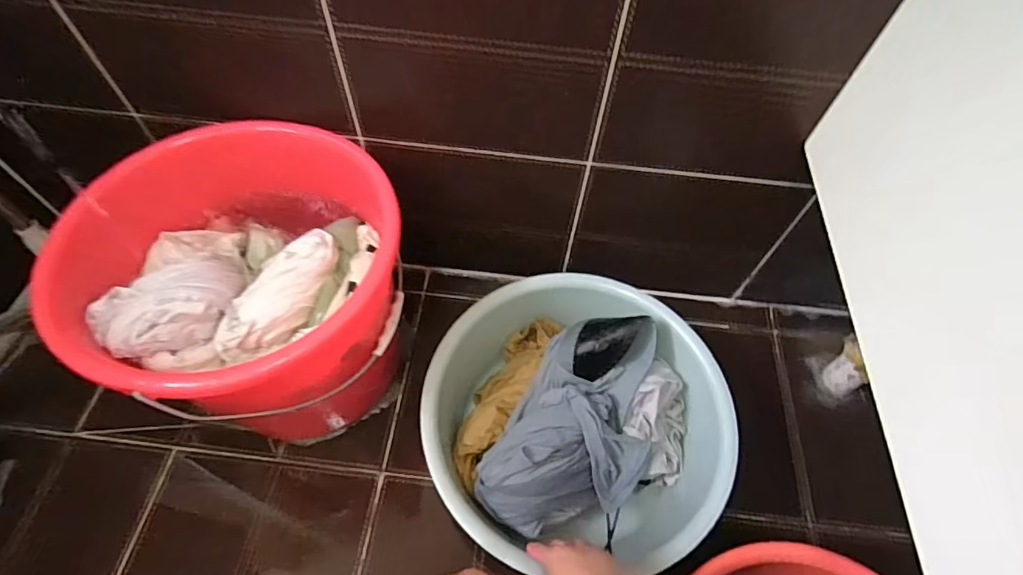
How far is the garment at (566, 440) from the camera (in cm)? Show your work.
Edges: (651, 317), (521, 535)
Actual span ≈ 32.3 cm
Span in pixels = √((651 − 521)² + (535 − 317)²) = 254 px
Focal length ≈ 510 px
Distance = focal length × actual span ÷ span in pixels = 510 × 32.3 ÷ 254 = 64.9 cm
